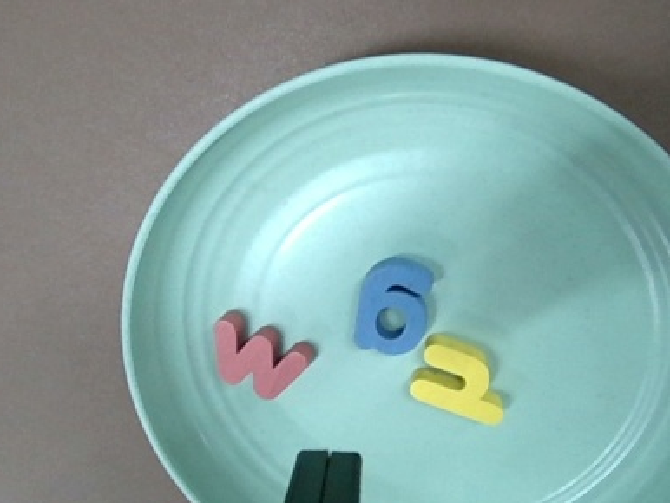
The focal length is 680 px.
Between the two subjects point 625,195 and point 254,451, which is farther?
point 254,451

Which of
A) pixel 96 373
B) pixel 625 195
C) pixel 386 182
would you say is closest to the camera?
pixel 625 195

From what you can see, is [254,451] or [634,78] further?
[254,451]

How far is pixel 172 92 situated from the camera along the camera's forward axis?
0.228 meters

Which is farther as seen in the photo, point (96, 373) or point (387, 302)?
point (96, 373)

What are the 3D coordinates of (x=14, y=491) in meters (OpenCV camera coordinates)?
(-0.140, 0.105, 0.299)

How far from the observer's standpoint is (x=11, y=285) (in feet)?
0.869

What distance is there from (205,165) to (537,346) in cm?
12.5

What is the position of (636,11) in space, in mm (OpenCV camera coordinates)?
(89, -71, 193)

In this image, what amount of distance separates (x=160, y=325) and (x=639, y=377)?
0.166 meters

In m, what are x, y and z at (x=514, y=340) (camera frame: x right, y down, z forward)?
(0.062, 0.031, 0.228)

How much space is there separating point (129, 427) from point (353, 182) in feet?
0.461

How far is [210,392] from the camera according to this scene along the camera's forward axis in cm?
25.4

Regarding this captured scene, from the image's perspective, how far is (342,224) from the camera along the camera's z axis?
8.94 inches

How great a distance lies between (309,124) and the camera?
0.211 metres

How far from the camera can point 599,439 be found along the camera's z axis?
232 mm

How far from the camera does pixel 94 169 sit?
24.3cm

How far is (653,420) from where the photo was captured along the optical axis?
0.221 metres

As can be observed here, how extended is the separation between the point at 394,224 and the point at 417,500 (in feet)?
0.362

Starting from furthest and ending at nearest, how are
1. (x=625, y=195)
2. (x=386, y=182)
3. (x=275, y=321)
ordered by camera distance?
(x=275, y=321) → (x=386, y=182) → (x=625, y=195)

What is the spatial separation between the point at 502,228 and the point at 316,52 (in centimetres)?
8.2

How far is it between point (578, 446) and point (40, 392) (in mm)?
212

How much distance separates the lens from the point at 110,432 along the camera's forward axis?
0.914 feet
